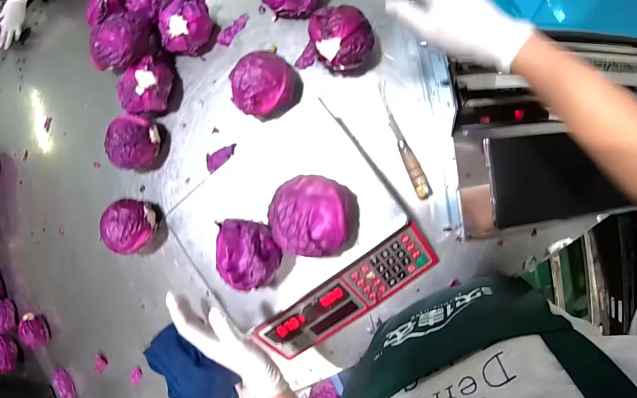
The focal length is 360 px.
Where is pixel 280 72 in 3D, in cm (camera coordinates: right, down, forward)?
(-5.9, -19.5, 52.9)

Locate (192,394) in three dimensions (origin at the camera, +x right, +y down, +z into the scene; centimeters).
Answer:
(-25.1, 37.1, 59.0)

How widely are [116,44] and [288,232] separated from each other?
444 millimetres

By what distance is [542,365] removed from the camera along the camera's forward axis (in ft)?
0.64

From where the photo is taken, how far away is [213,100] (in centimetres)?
62.5

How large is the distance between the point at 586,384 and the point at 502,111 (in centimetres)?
36.5

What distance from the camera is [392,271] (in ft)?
1.71

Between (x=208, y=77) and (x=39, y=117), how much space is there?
0.49 meters

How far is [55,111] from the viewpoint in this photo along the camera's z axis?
669 mm

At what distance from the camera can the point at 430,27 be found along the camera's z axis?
0.28 meters

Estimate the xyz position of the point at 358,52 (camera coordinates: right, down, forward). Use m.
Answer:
(0.057, -0.222, 0.506)

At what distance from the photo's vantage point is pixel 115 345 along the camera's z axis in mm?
652

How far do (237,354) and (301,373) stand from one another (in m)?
0.26

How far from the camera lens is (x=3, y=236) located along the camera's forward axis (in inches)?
28.84

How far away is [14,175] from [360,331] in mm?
937

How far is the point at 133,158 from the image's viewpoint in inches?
22.29

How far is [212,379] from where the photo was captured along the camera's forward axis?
0.57 meters
